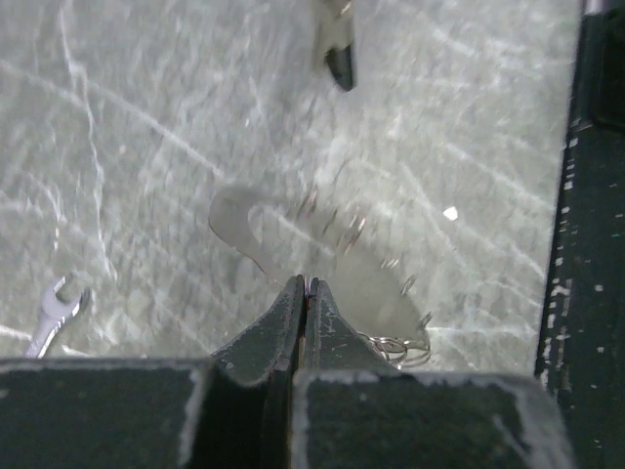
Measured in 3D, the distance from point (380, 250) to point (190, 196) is 0.154 m.
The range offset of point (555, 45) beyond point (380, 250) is 0.047 m.
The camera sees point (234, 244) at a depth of 0.319 m.
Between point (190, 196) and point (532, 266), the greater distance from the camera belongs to point (190, 196).
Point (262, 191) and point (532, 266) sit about 0.206 m from each other.
